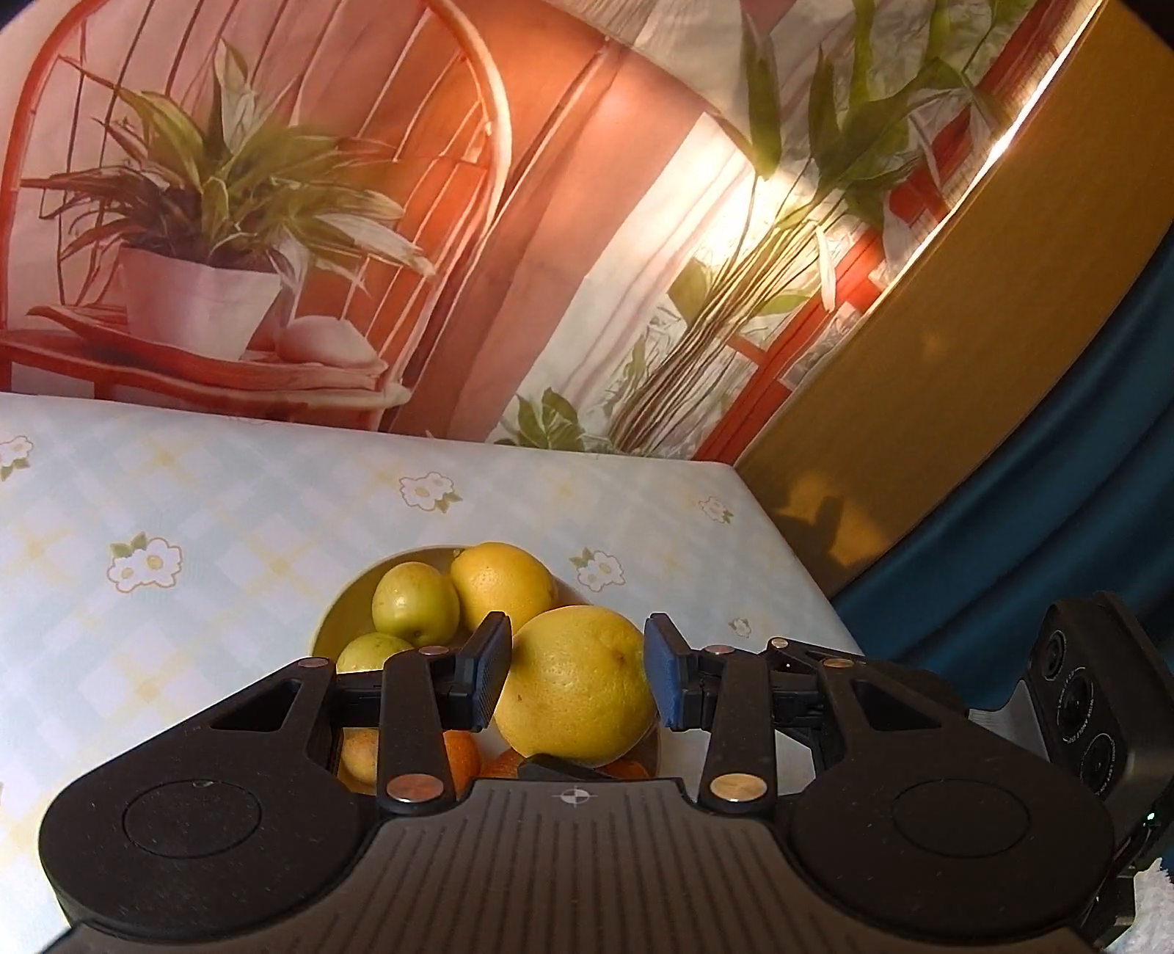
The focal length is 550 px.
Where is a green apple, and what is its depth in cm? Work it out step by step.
Pixel: (417, 607)
Opposite edges: (376, 587), (459, 619)
Size in pixels = √((459 − 376)² + (619 − 587)²) = 89 px
Physical size ≈ 4.4 cm
Depth = focal length × physical size / size in pixels = 550 × 4.4 / 89 = 27.2 cm
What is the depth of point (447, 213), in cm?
36.3
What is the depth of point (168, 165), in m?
0.239
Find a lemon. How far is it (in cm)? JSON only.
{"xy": [577, 697], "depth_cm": 14.3}
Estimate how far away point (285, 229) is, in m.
0.317
